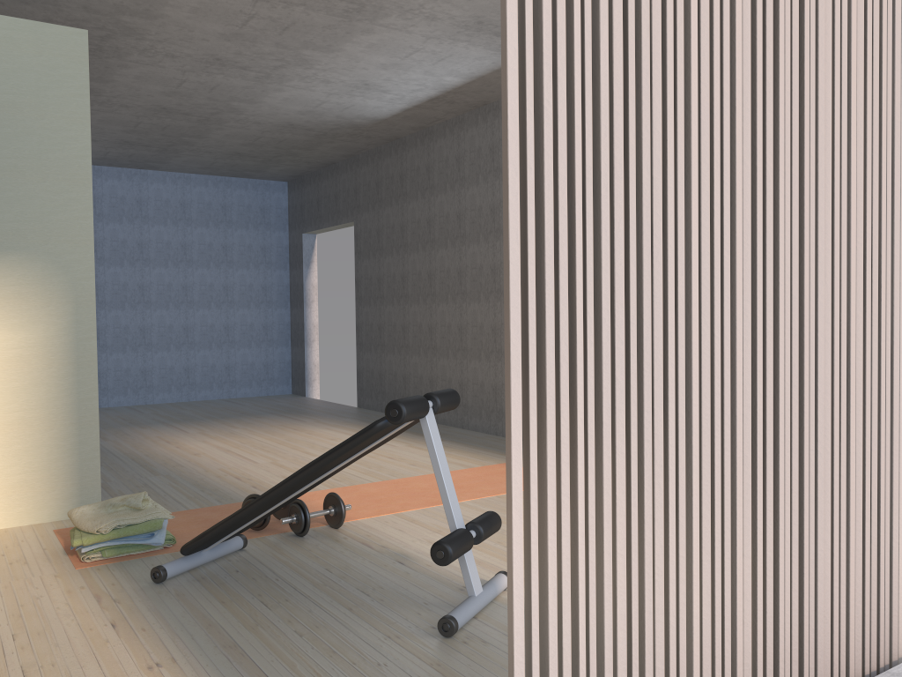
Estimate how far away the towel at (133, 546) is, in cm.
353.0
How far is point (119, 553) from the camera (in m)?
3.505
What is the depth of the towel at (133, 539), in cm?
350.5
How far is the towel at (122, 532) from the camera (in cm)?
348.3
